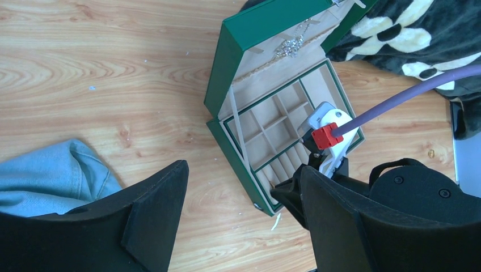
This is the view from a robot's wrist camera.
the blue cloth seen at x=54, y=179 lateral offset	left by 23 cm
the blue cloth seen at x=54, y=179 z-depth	29 cm
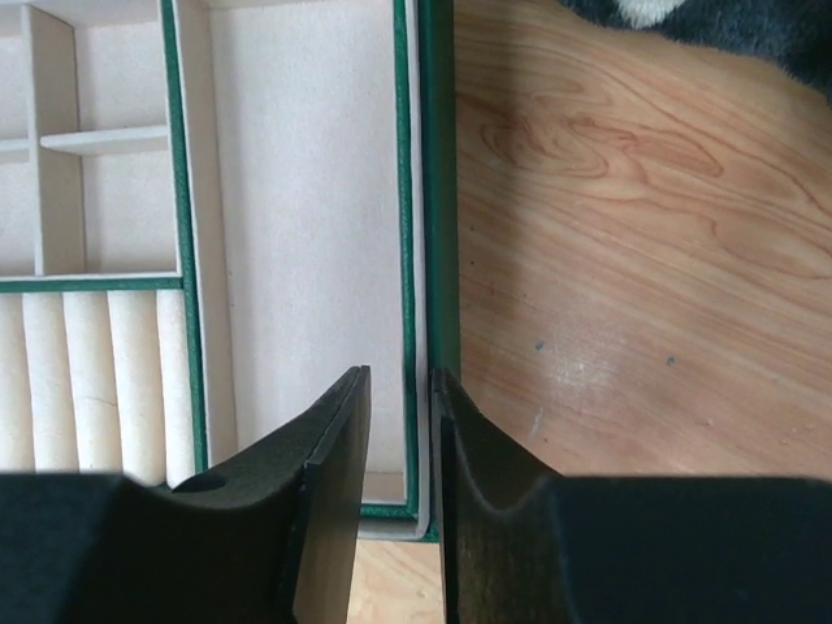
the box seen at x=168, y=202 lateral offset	left by 7 cm
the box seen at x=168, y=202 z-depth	17 cm
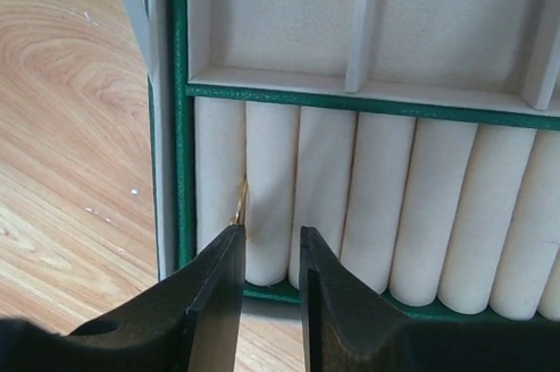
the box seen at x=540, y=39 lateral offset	right by 7 cm
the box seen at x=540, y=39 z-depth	13 cm
